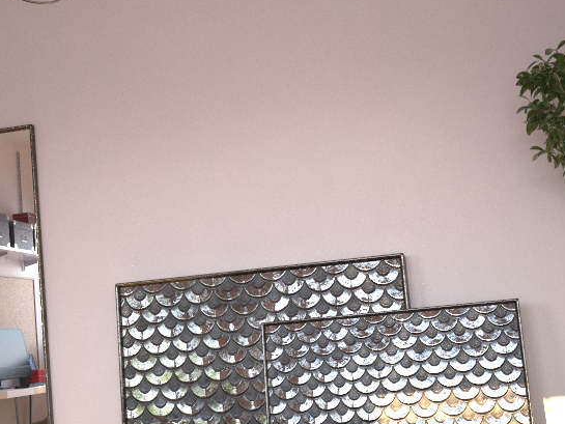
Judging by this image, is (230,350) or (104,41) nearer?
(230,350)

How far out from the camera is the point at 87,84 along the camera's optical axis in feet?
13.7

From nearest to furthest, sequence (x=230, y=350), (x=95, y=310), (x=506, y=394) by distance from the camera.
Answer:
(x=506, y=394) → (x=230, y=350) → (x=95, y=310)

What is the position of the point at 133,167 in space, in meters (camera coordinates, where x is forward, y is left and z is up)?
(4.10, 0.67, 0.20)

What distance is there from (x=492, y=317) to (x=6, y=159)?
229 cm

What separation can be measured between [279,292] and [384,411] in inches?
25.7

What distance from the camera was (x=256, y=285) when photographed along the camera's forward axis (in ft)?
12.6

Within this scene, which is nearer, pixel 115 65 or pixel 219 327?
pixel 219 327

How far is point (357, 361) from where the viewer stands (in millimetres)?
3620

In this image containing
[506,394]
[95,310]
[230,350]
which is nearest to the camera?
[506,394]

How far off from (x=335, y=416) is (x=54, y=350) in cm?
134

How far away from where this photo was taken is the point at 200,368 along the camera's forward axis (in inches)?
151

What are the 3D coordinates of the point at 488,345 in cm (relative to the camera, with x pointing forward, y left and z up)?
(352, -79, -51)

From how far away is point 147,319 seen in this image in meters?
3.92

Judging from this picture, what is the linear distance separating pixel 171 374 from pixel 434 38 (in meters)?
1.80

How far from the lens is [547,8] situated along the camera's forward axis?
3.79 meters

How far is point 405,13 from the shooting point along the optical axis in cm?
391

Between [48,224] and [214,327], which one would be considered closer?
[214,327]

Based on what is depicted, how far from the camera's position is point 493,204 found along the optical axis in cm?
375

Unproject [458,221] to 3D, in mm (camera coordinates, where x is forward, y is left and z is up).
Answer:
(3775, -724, -39)

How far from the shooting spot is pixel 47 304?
4119 millimetres

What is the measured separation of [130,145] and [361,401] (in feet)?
5.03

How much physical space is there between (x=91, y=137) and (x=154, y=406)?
1243 mm
